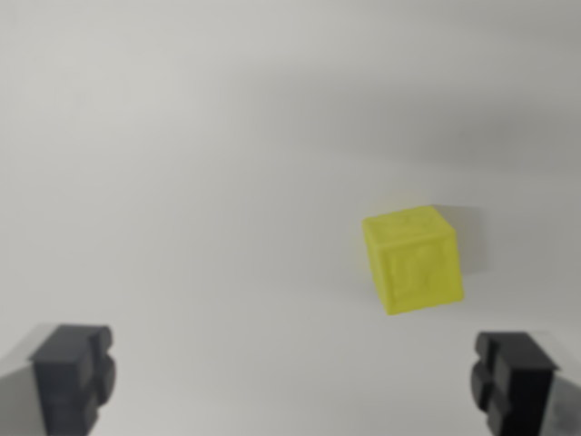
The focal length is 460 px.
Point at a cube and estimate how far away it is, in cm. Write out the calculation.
Position in the image: (412, 247)
Edges: (404, 210), (424, 307)
Apparent span = √((424 - 404)² + (307 - 210)²) = 99 px
Actual span ≈ 7.3 cm
Depth = focal length · actual span / apparent span = 460 · 7.3 / 99 = 33.9 cm
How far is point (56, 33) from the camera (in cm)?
31.6
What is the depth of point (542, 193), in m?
0.348
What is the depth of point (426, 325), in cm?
38.5
